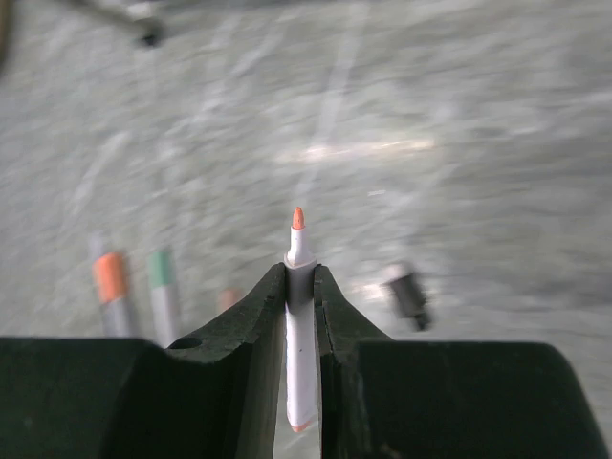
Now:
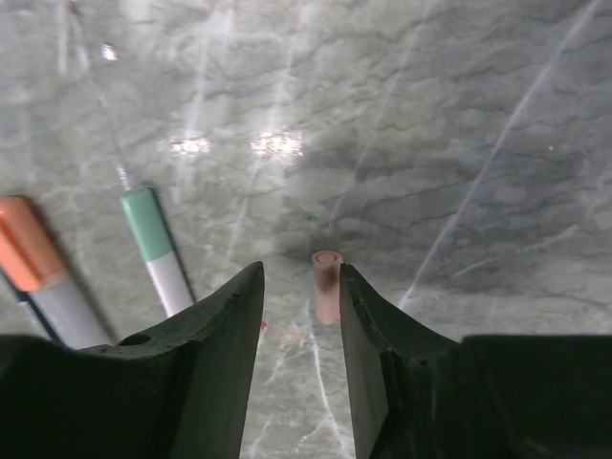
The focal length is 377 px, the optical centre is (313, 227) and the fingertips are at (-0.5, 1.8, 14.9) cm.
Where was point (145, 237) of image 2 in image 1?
[155, 275]
